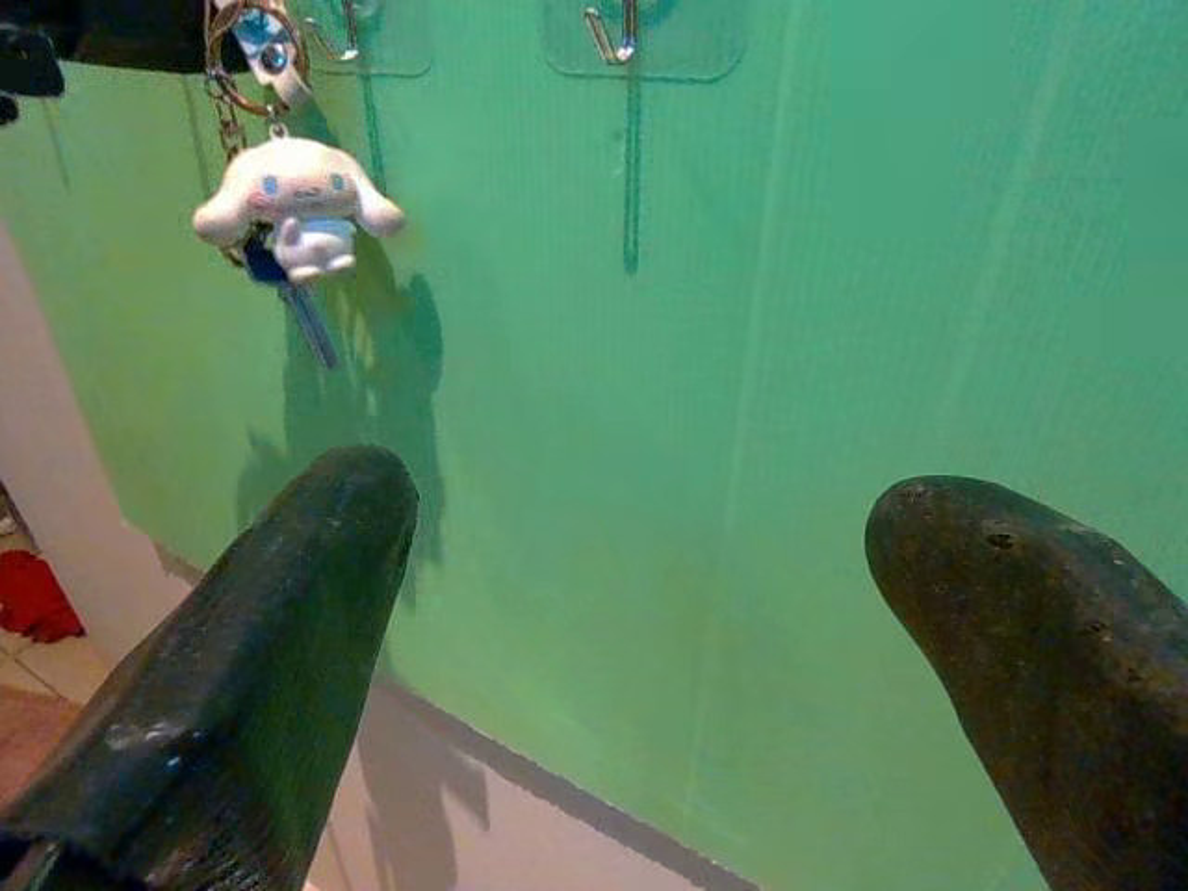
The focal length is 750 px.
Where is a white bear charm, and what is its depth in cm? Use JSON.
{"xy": [303, 186], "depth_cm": 19.0}
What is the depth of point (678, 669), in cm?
28.5
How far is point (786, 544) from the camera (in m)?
0.234
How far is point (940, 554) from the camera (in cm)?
8.5
